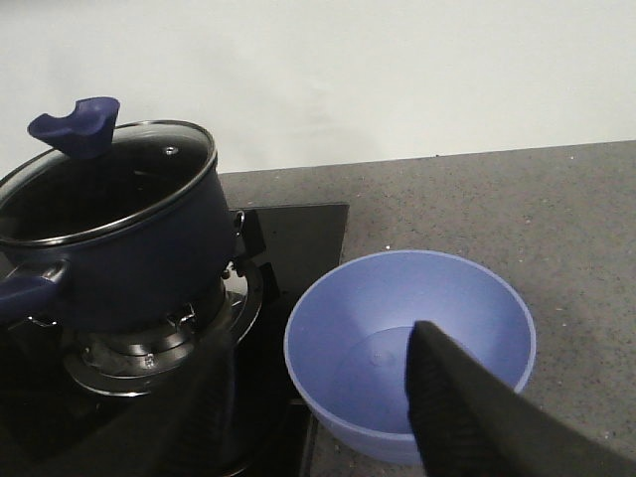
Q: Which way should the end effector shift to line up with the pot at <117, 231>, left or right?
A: Left.
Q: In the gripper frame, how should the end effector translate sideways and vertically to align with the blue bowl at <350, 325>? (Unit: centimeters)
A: Right 2.4 cm, then down 12.9 cm.
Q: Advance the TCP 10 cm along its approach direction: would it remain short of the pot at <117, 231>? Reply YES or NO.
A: YES.
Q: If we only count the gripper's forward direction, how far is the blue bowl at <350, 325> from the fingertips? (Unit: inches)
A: 8.7 in.
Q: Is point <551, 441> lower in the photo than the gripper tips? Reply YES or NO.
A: YES.
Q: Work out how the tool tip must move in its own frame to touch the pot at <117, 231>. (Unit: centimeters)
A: Left 12.5 cm, then down 3.8 cm, then forward 18.8 cm.
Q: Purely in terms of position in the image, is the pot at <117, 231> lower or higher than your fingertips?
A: Higher.
